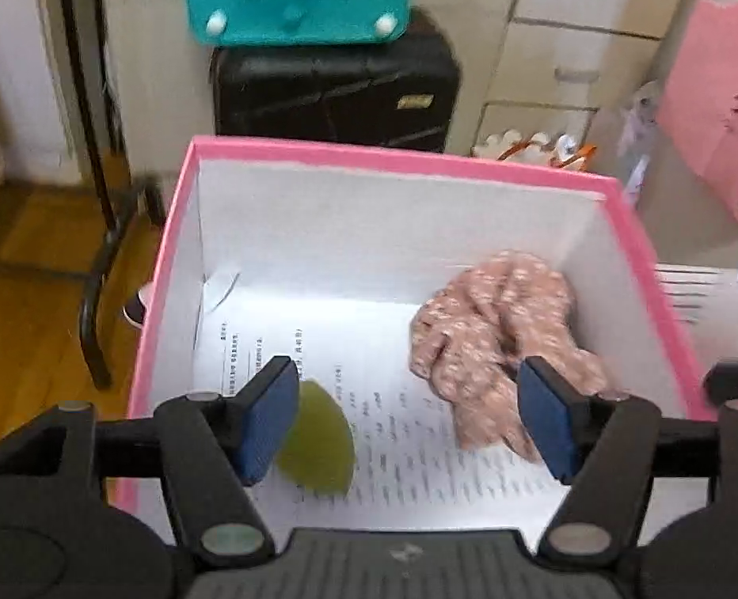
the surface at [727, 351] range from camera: 30.5 cm
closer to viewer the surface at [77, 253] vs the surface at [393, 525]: the surface at [393, 525]
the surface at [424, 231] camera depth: 29.2 cm
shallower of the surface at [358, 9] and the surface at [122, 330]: the surface at [358, 9]
